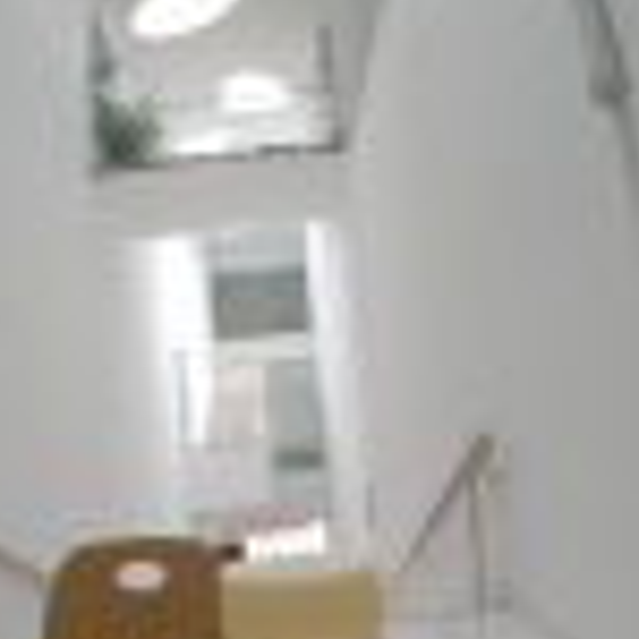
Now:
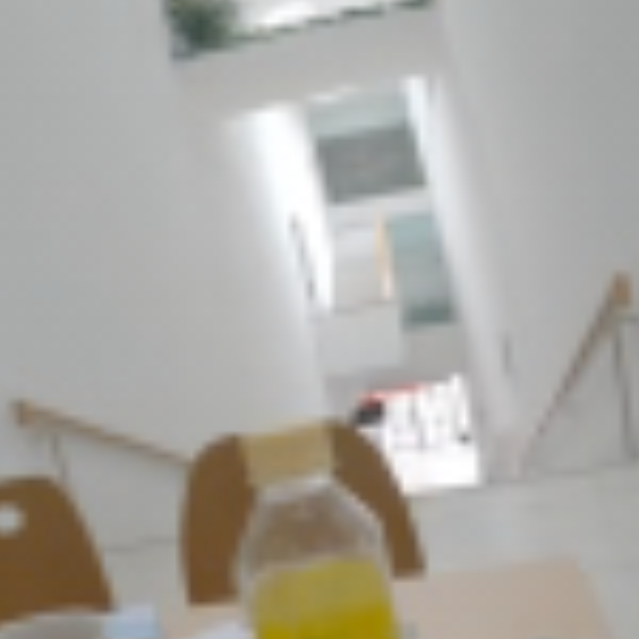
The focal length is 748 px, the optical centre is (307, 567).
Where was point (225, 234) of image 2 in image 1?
[112, 356]
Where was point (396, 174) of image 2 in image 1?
[284, 317]
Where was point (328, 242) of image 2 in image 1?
[208, 377]
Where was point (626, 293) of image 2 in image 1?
[488, 448]
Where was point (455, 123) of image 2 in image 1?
[349, 272]
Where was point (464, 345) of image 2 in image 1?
[330, 491]
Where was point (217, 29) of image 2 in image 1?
[137, 149]
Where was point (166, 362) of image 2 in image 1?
[38, 475]
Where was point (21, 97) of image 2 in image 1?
out of view
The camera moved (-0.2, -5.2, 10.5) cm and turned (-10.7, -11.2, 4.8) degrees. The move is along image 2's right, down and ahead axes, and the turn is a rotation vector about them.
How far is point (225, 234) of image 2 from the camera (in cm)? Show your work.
Same point in image 1: (112, 356)
Lens distortion: too large to triangulate
Estimated depth ≈ 653.2 cm
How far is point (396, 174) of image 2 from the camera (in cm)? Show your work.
Same point in image 1: (284, 317)
Lens distortion: too large to triangulate
Estimated depth ≈ 629.5 cm
